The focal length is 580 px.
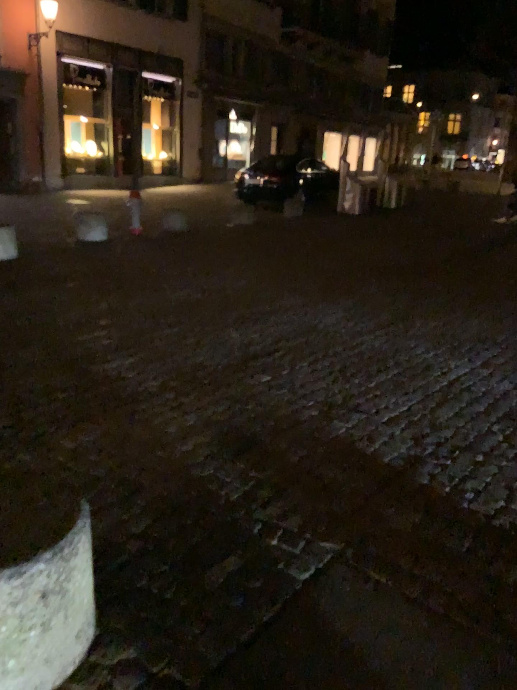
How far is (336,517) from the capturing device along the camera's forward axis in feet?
7.43

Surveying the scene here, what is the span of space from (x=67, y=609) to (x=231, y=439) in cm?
141

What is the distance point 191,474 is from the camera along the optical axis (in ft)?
8.27

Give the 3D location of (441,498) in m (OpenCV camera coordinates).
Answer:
(0.77, 0.67, 2.42)

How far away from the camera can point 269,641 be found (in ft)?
5.53

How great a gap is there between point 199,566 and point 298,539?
1.28 feet

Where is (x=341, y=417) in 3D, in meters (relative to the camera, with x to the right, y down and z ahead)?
(0.46, 0.43, 3.12)

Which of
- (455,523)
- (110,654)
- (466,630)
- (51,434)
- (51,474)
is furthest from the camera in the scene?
(51,434)

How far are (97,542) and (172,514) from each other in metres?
0.30

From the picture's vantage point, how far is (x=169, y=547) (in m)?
2.05

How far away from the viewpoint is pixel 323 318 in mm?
4910

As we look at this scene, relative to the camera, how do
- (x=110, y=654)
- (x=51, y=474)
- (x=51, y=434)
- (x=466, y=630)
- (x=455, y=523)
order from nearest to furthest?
(x=110, y=654), (x=466, y=630), (x=51, y=474), (x=455, y=523), (x=51, y=434)

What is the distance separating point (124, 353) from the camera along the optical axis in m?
3.94

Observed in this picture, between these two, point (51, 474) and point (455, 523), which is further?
point (455, 523)

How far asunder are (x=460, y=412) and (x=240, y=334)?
5.86 feet

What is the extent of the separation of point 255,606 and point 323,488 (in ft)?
2.43

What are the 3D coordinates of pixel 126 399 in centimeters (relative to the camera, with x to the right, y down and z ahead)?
(-73, 34, 323)

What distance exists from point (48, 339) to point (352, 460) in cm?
248

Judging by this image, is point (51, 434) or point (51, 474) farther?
point (51, 434)

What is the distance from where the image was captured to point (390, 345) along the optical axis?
4312 mm

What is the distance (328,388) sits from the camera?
3498 mm

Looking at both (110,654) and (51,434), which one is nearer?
(110,654)

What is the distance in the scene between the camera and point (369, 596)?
1.88m
